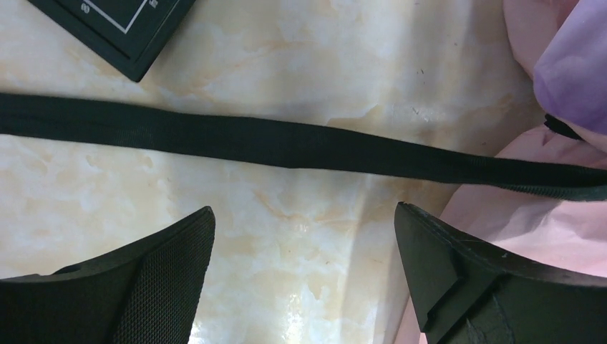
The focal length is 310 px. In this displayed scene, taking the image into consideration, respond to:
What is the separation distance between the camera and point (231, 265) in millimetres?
194

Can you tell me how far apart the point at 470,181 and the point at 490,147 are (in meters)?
0.06

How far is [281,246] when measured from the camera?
19.0 centimetres

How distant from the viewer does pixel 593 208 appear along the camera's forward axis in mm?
116

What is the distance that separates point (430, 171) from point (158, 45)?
0.14 metres

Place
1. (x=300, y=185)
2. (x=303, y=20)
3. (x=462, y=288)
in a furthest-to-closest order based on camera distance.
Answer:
(x=300, y=185) → (x=303, y=20) → (x=462, y=288)

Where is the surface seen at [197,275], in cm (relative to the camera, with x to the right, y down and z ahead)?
(-4.4, 4.1, 12.2)

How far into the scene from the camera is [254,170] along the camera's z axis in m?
0.18

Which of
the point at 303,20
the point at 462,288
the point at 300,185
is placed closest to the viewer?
the point at 462,288

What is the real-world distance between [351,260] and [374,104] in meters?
0.10

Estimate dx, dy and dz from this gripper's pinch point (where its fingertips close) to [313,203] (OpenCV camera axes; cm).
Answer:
(0.3, -0.1, 3.3)

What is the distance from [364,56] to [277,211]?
98mm

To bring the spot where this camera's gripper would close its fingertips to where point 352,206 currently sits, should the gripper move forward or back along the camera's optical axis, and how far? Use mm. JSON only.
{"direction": "forward", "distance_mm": 34}

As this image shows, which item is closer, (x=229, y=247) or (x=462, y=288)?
(x=462, y=288)

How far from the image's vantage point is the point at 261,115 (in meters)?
0.17

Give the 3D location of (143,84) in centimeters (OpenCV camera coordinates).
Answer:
(-8.6, -4.6, 16.0)

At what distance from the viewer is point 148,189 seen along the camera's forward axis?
17.7 centimetres

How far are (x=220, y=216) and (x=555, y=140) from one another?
6.76 inches

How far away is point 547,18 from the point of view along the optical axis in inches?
5.74

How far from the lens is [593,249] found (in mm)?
125

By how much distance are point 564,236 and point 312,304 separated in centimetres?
14.3

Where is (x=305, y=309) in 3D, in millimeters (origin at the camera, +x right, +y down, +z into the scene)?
(-2, 92, 205)

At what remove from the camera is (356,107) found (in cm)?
16.6

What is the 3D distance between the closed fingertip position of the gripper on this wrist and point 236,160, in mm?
54

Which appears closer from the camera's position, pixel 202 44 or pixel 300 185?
pixel 202 44

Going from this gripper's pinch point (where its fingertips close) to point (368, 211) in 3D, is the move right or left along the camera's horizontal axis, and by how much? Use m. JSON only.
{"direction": "right", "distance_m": 0.036}
